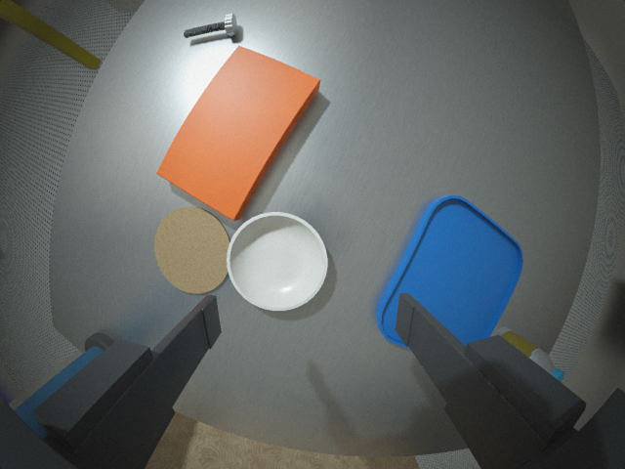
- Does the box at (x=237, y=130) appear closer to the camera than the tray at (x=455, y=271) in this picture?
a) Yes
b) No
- a
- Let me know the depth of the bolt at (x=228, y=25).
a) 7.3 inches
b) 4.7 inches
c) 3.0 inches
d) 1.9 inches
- a
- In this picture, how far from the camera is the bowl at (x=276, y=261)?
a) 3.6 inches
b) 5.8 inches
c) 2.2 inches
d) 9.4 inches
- d
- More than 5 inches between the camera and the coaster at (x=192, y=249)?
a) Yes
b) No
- a
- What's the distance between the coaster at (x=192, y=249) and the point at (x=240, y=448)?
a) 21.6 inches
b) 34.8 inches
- a
